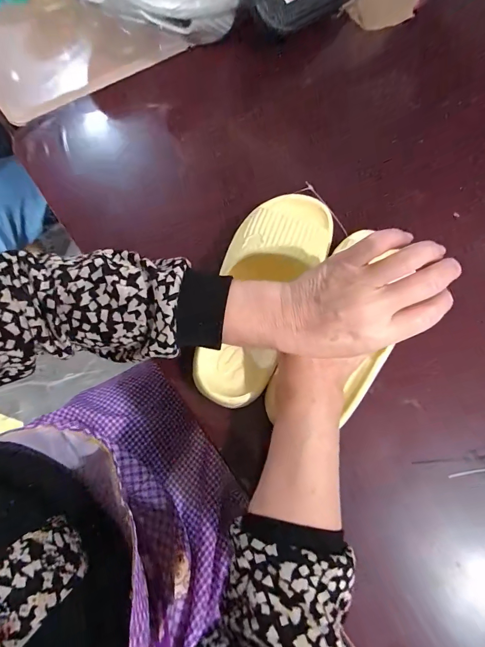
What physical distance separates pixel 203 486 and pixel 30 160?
0.54 meters

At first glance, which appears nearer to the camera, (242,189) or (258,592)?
(258,592)

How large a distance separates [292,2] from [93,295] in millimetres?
542

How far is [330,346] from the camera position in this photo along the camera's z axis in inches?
10.52

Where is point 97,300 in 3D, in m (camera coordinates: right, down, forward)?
(-0.116, -0.019, 0.273)

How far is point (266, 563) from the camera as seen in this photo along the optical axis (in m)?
0.26

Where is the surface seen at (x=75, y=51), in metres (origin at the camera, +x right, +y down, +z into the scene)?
(-0.269, -0.437, 0.538)

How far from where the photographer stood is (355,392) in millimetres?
346

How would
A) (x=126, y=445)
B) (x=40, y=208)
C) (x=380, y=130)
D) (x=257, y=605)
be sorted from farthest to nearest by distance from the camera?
1. (x=40, y=208)
2. (x=380, y=130)
3. (x=126, y=445)
4. (x=257, y=605)

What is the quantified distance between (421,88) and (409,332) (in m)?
0.62

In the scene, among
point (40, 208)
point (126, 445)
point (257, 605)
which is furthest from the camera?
point (40, 208)

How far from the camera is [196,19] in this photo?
0.44 meters

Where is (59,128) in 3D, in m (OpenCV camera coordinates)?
(-0.256, -0.274, 0.471)

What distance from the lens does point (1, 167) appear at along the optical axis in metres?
0.74

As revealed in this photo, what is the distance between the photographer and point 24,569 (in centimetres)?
21.3

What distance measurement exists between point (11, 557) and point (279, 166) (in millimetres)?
684

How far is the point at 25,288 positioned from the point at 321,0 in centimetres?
62.3

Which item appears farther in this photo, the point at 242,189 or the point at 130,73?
the point at 242,189

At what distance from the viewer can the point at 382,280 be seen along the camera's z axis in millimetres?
245

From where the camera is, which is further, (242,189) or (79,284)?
(242,189)

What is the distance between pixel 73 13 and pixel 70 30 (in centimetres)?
2.4

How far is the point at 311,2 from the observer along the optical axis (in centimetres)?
52.7

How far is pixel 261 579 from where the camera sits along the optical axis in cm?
25.5
